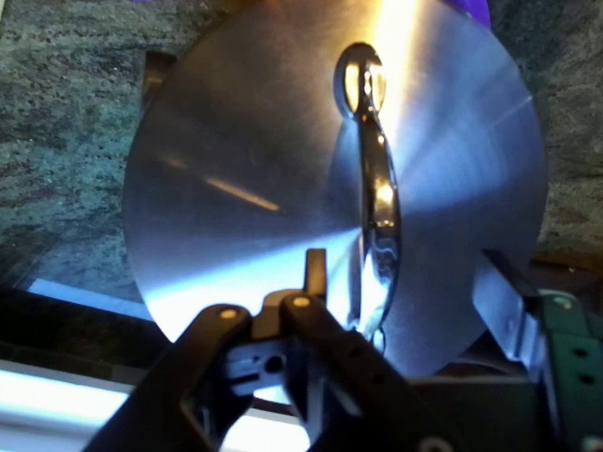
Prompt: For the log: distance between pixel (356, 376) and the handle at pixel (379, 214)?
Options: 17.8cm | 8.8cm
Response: 8.8cm

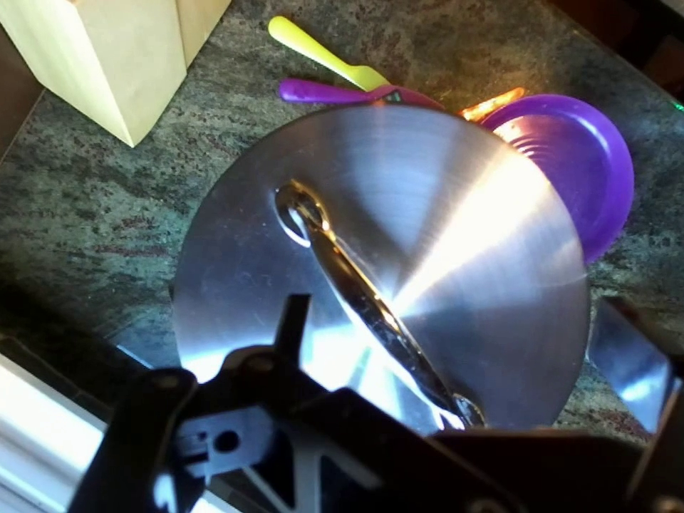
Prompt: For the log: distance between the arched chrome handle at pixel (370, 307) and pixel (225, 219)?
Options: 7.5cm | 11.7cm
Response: 7.5cm

